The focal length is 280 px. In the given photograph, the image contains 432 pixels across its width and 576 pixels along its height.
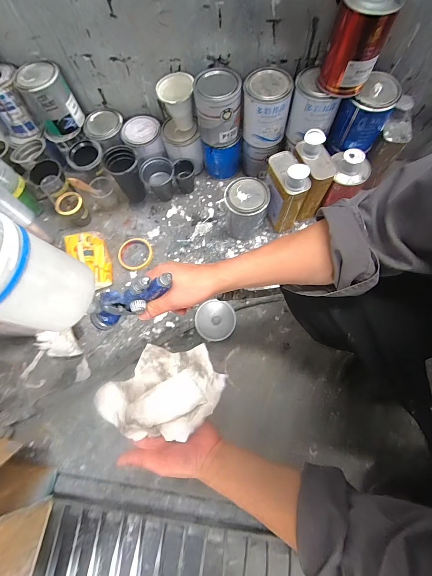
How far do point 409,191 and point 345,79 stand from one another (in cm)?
38.8

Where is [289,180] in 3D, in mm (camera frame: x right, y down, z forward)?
(163, -242, 611)

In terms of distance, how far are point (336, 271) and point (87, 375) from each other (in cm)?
60.1

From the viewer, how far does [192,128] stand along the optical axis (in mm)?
735

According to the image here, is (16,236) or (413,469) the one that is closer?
(16,236)

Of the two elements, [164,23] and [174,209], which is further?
[174,209]

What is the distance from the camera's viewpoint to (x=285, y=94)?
57.9 cm

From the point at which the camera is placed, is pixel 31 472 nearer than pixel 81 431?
Yes

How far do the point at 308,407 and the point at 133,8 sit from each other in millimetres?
926

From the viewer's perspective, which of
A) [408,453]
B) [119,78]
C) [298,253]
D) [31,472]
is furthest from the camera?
[119,78]

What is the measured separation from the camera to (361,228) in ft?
1.119

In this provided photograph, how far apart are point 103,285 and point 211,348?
33.3 centimetres

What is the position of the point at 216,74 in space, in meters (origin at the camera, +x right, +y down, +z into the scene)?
(0.000, -0.491, 0.613)

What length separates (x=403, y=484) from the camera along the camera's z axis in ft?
1.915

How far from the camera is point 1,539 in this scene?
0.425 m

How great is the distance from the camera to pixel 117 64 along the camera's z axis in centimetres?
65.7

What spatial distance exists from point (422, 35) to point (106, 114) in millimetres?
756

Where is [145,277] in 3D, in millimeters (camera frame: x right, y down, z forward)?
(-90, -15, 358)

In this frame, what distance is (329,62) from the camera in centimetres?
54.6

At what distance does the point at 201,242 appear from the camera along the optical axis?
0.781 metres

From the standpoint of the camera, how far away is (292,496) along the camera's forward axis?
1.121 ft

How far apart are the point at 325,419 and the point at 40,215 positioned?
37.97 inches

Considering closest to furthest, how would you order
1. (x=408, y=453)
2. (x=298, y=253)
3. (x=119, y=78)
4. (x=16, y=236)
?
(x=16, y=236) → (x=298, y=253) → (x=408, y=453) → (x=119, y=78)
